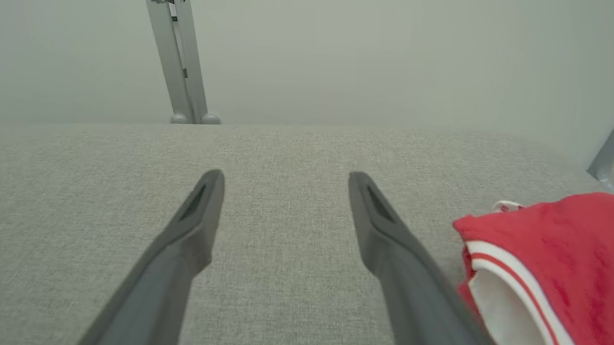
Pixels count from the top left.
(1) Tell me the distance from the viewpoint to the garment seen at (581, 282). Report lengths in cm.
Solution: Approximately 15.3cm.
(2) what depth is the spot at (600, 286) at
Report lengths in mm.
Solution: Approximately 152mm.
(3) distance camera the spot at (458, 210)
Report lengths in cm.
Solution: Approximately 26.9cm.
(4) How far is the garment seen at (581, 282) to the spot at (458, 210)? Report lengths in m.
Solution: Approximately 0.118m.
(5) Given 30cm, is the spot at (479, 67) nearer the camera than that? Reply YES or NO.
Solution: NO.
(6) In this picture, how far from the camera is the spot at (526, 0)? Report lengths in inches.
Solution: Approximately 22.1in.
